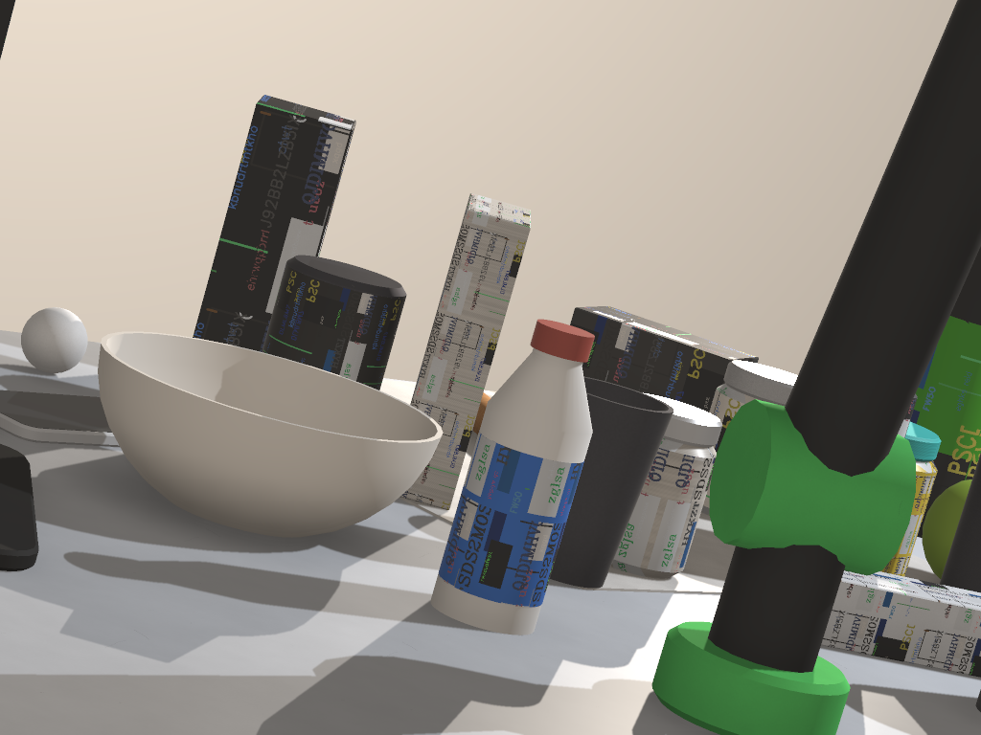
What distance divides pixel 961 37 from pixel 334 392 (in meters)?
0.476

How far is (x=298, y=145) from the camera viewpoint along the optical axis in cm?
191.4

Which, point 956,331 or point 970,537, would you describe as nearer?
point 970,537

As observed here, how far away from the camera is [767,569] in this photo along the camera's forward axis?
1.463m

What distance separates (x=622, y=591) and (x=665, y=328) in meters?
0.576

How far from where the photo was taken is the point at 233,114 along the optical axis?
575.4cm

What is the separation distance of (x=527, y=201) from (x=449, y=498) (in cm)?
435.0

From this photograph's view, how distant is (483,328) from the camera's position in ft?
5.789

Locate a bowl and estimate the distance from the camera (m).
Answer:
(253,450), 1.537 m

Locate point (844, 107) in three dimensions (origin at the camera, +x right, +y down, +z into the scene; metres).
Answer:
(0.739, -0.543, 6.412)

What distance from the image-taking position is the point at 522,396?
4.992ft

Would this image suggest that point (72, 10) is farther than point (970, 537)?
Yes

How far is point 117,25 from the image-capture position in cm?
559.6

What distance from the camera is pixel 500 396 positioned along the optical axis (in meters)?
1.531

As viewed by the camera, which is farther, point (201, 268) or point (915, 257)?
point (201, 268)

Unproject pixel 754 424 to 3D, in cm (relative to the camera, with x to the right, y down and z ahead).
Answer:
(12.6, 2.7, 146.6)

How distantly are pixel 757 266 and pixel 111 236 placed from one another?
4.753ft

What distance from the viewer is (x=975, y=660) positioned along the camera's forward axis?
1.747 m
